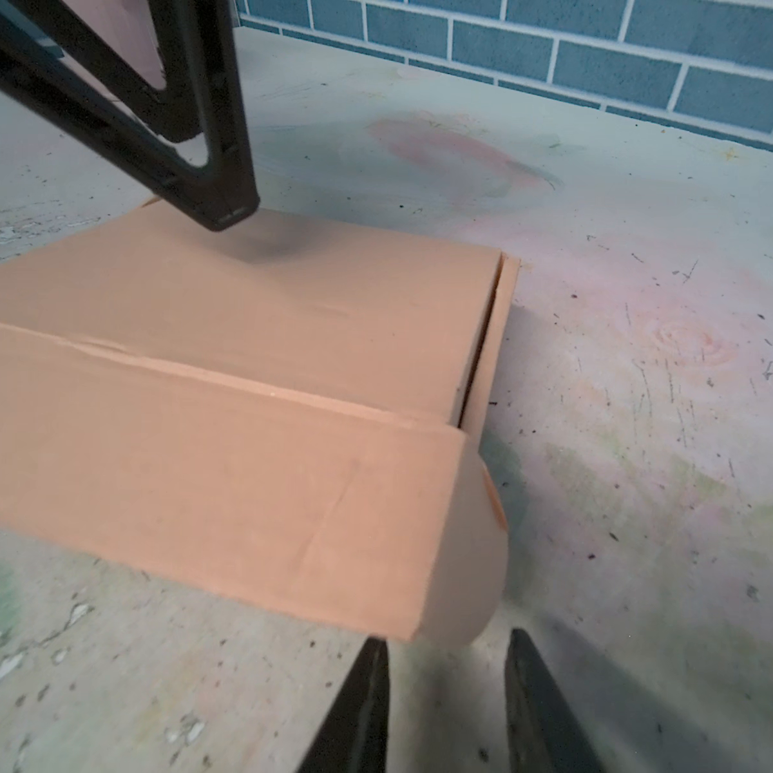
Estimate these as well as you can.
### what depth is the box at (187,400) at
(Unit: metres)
The box appears at a camera distance of 0.094 m.

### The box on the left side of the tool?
yes

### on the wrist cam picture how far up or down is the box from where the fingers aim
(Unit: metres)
The up/down offset of the box from the tool axis, in the end effector's frame, is 0.046 m up.

